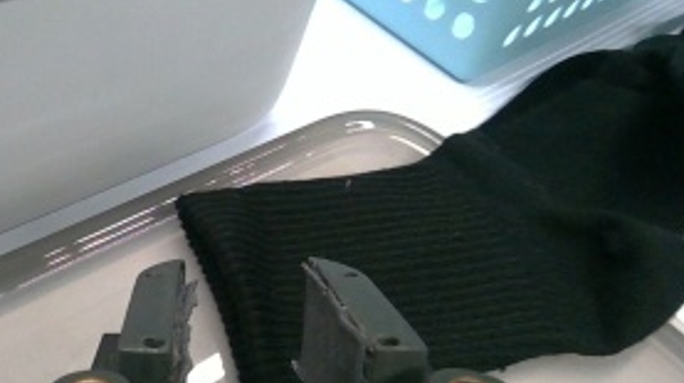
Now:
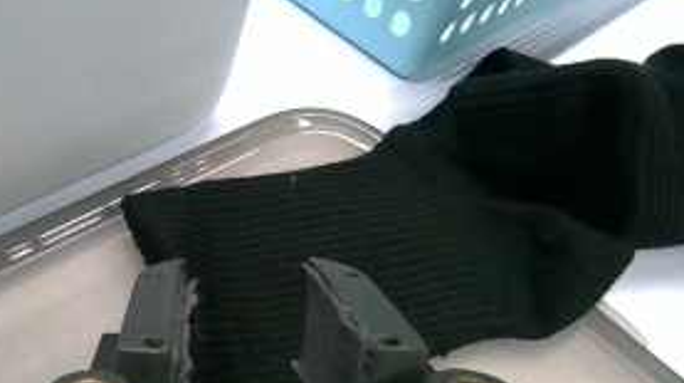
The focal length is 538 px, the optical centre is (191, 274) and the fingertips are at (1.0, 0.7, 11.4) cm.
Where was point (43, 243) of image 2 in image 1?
[83, 247]
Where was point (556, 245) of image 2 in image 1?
[625, 256]
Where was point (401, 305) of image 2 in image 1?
[455, 315]
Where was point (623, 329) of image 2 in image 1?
out of view
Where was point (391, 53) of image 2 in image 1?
[451, 56]
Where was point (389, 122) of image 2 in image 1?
[448, 126]
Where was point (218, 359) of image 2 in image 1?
[274, 364]
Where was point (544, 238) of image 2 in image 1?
[611, 248]
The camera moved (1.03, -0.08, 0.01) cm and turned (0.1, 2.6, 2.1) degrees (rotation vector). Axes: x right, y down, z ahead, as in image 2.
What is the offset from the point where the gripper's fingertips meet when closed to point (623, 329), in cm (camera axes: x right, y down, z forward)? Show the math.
Same point in image 1: out of view, so can't triangulate
Depth ≈ 16.6 cm
Right of the camera ≈ 13.5 cm
Down from the camera ≈ 1.7 cm
Offset = (right, down, depth) − fingertips = (13.5, 1.7, 16.6) − (1.0, 0.7, 11.4) = (12.5, 1.0, 5.2) cm
Between the fingers? no
